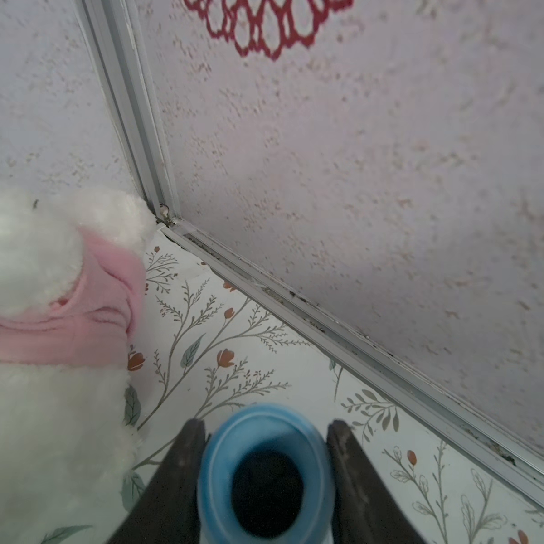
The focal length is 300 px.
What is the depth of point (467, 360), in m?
0.25
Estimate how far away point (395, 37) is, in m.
0.17
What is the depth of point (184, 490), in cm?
7.2
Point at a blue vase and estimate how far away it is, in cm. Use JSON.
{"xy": [265, 429], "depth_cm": 8.5}
